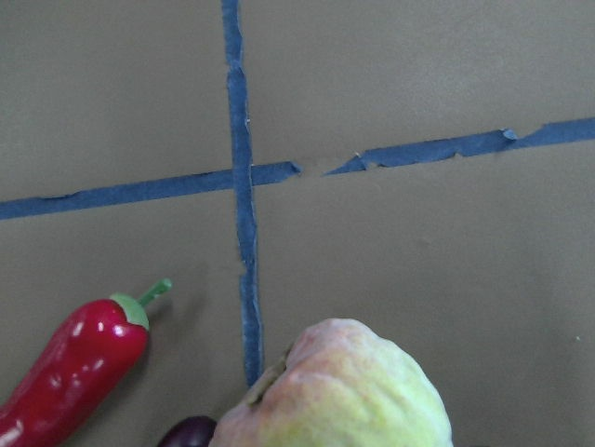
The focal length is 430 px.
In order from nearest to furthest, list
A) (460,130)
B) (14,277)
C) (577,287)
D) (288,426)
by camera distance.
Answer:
(288,426), (577,287), (460,130), (14,277)

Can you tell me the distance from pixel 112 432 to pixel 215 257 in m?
0.09

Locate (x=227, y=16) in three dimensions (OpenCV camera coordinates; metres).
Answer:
(-0.039, -0.112, 0.234)

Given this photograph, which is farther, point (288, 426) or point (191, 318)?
point (191, 318)

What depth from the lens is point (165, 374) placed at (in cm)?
19.7

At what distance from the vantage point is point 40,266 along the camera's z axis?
21.9cm

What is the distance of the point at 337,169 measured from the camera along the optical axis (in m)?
0.20

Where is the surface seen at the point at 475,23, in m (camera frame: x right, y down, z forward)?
(0.087, -0.097, 0.210)

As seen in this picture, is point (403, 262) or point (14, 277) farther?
point (14, 277)

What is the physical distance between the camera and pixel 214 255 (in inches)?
8.10

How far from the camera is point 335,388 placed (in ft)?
0.40

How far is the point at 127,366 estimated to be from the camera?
18.4 cm

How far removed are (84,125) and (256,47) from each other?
4.02 inches

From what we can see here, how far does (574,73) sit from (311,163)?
128 mm

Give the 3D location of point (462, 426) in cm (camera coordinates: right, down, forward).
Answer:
(6.6, 8.3, 17.4)

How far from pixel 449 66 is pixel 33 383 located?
0.23 m

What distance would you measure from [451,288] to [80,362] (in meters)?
0.16

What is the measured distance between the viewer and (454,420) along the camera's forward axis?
0.575 ft

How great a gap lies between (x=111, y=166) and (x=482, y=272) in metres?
0.19

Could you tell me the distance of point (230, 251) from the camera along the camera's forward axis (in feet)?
0.67

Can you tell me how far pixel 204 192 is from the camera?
0.21 meters

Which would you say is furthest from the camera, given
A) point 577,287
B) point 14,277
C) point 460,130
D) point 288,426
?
point 14,277

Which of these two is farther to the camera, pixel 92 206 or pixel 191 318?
pixel 92 206
